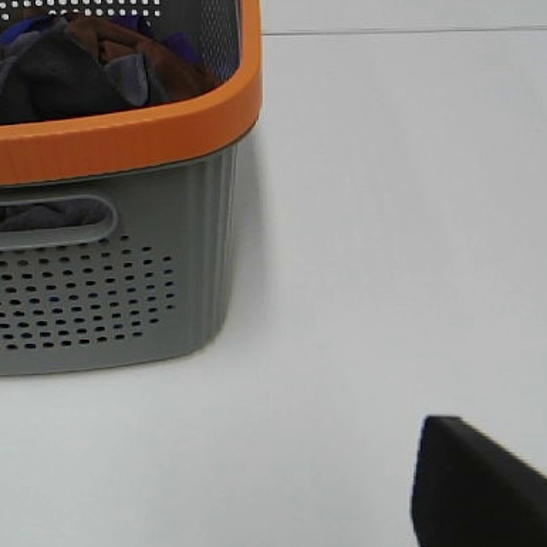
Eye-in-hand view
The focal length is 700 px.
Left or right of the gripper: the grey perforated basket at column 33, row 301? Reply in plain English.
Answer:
I'd say left.
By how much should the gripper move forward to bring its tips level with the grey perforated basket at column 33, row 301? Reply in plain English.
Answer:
Roughly 24.4 centimeters ahead of the tips.
